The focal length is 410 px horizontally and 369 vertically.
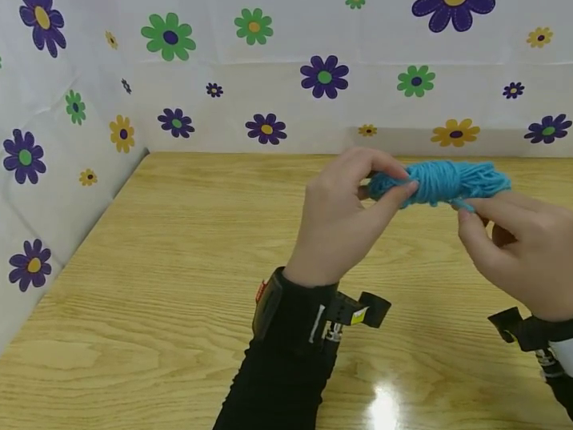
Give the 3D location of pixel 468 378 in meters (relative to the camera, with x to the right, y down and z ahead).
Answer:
(0.183, 0.183, 0.395)

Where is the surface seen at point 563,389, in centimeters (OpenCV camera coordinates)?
(20.7, 14.5, 28.8)

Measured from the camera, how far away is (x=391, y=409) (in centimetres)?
37.8

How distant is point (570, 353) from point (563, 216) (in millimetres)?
102

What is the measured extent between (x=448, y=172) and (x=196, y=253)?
0.368m

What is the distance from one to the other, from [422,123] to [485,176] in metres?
0.345

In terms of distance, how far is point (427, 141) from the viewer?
2.105ft

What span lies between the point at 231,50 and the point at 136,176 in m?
0.289

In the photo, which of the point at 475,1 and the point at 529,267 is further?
the point at 475,1

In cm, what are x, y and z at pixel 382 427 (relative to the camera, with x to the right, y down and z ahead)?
(8.9, 21.9, 36.9)

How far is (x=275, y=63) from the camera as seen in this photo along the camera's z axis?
0.598m

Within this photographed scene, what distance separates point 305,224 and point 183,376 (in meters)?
0.254

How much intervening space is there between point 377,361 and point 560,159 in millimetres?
501

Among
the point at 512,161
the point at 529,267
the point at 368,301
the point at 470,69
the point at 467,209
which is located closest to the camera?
the point at 529,267

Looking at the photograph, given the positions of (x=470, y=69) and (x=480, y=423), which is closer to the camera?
(x=480, y=423)

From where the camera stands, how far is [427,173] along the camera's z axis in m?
0.309

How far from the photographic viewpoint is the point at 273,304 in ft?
0.931

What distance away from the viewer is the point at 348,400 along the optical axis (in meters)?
0.391

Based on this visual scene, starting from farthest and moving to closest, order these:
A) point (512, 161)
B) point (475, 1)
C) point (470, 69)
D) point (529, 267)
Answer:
point (512, 161), point (470, 69), point (475, 1), point (529, 267)

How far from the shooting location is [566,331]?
26.1 centimetres

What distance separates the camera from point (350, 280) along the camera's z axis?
504 millimetres

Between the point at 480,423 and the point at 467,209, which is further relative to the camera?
the point at 480,423

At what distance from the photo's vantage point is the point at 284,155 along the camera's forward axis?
28.20 inches
